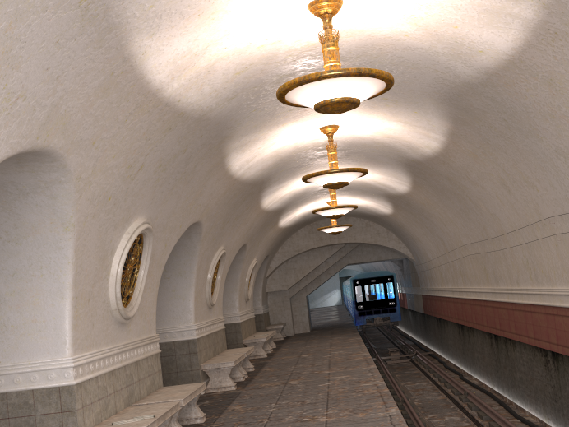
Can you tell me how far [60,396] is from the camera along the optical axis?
681 cm

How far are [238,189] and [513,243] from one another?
4.65 meters

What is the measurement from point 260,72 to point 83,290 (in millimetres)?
2850

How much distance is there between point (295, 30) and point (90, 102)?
2134 mm

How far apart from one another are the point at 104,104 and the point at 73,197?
954 mm

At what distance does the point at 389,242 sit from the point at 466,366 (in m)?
7.30

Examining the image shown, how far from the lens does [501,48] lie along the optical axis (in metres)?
6.68

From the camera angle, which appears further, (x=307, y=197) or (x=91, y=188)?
(x=307, y=197)

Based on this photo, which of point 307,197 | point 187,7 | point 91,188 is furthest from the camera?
point 307,197

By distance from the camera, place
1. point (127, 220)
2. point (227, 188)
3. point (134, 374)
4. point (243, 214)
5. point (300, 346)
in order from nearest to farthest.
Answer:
point (127, 220)
point (134, 374)
point (227, 188)
point (243, 214)
point (300, 346)

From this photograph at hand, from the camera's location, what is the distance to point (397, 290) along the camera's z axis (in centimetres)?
3340

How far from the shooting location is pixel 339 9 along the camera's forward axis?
6.32 metres

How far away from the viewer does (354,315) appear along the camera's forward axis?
1316 inches

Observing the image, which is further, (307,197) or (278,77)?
(307,197)

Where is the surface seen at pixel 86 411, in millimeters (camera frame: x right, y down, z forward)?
(-1905, 1912, 7031)

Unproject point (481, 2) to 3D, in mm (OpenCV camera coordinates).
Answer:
(1602, -1709, 5958)

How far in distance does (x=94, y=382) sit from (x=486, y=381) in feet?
36.6

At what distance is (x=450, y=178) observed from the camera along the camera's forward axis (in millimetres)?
12537

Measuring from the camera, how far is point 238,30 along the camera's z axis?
6.40 meters

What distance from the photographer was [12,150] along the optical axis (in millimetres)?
5036

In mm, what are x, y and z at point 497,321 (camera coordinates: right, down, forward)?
(4138, 2086, 13896)

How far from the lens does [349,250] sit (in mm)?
26872

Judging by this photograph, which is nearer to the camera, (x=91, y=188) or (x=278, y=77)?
(x=91, y=188)
